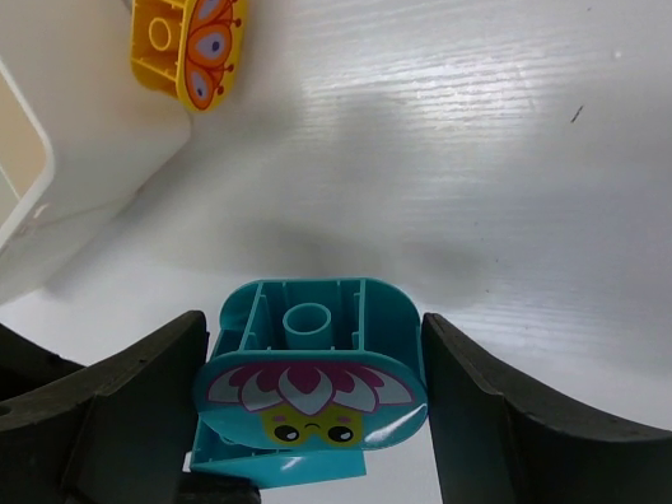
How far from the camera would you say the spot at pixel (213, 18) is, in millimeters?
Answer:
216 mm.
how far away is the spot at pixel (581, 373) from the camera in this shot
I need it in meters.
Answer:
0.212 m.
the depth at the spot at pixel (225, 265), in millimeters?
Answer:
301 mm.
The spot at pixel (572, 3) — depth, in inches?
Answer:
6.8 in.
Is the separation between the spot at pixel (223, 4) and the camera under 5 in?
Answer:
No.
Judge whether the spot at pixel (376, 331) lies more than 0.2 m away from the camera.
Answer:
No.
